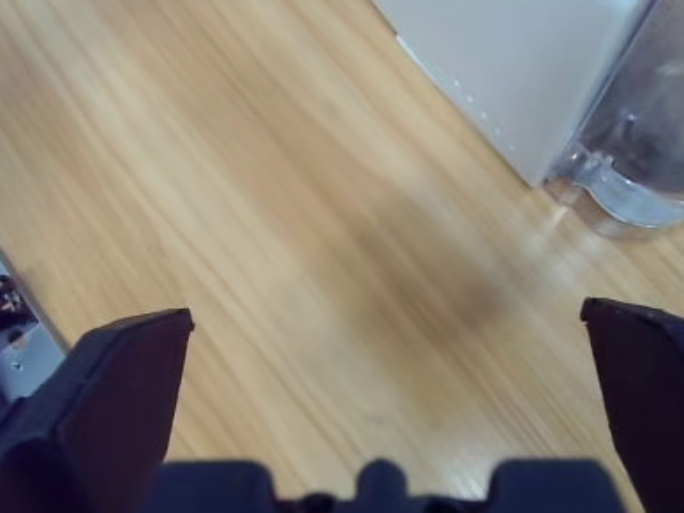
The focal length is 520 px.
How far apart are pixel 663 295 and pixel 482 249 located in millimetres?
102

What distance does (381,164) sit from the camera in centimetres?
32.1

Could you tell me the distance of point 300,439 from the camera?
0.286m

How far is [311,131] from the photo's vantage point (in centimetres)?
33.3

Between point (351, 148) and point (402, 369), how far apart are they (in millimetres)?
135

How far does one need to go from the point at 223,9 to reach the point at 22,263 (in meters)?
0.202

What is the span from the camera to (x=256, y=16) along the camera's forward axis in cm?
35.9

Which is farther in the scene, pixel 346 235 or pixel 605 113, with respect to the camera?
pixel 346 235

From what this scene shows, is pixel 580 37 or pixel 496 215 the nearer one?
pixel 580 37

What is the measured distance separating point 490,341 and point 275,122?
0.184 meters

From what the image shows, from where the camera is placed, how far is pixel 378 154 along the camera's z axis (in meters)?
0.323

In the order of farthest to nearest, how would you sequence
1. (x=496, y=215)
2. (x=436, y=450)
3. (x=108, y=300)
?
(x=108, y=300) > (x=496, y=215) > (x=436, y=450)

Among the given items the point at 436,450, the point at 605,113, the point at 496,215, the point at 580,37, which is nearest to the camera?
the point at 580,37

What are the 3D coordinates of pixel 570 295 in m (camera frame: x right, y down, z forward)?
(0.128, 0.021, 0.285)

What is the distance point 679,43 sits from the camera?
164 millimetres

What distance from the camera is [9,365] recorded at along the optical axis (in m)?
0.315

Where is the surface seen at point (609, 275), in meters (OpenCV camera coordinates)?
(0.149, 0.010, 0.284)

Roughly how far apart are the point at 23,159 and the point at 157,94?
9.5cm

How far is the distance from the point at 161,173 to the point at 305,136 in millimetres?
92

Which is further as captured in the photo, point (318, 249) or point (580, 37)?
point (318, 249)

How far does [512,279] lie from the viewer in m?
0.292

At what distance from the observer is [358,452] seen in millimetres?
279

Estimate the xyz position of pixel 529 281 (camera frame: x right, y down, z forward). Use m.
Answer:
(0.106, 0.013, 0.290)
